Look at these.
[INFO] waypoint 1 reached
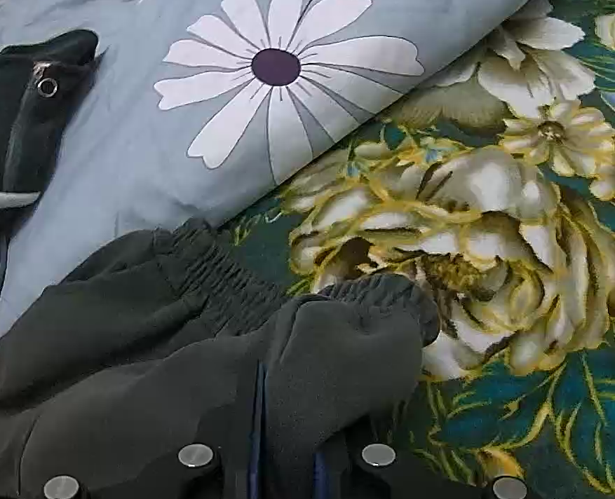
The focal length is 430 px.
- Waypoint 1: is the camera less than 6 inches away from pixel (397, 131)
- Nope.
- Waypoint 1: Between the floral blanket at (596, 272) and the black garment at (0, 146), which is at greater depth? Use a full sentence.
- Of the floral blanket at (596, 272) and the black garment at (0, 146), the one sitting further away is the black garment.
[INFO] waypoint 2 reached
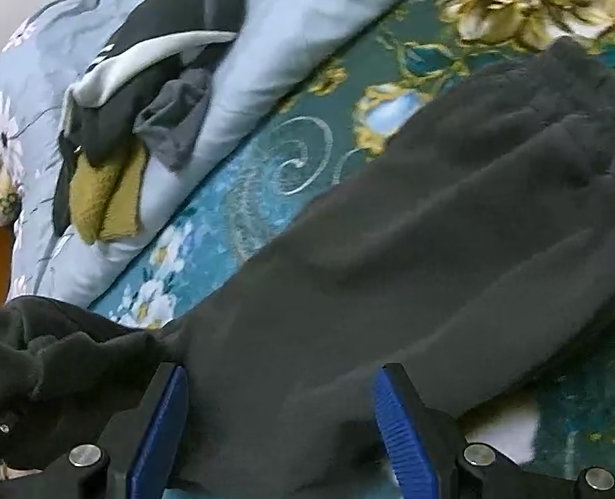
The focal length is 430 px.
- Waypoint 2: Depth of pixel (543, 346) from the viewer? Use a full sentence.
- In camera coordinates, pixel (543, 346) has a depth of 6.2 inches.
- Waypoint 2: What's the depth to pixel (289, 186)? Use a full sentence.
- Along the camera's viewing axis, pixel (289, 186) is 15.8 inches out.
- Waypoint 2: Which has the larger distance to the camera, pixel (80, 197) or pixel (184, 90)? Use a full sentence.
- Between pixel (184, 90) and pixel (80, 197), the one that lies farther from the camera is pixel (80, 197).
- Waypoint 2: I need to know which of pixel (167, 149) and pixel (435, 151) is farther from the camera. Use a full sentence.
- Out of pixel (167, 149) and pixel (435, 151), the one further from the camera is pixel (167, 149).
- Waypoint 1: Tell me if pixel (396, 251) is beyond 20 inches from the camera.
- Nope.
